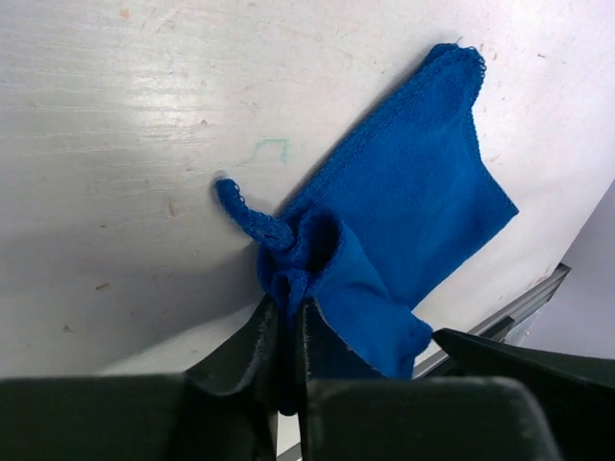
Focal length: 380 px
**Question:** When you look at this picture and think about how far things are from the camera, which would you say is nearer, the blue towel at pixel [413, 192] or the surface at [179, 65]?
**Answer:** The surface at [179, 65].

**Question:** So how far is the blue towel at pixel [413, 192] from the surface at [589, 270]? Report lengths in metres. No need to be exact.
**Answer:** 0.59 m.

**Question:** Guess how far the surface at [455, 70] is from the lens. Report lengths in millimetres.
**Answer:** 147 mm.

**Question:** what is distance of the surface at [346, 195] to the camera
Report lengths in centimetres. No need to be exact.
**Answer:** 15 cm.

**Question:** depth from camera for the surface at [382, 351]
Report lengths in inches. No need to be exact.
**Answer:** 8 in.

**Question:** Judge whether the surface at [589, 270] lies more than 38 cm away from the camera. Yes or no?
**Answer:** Yes.

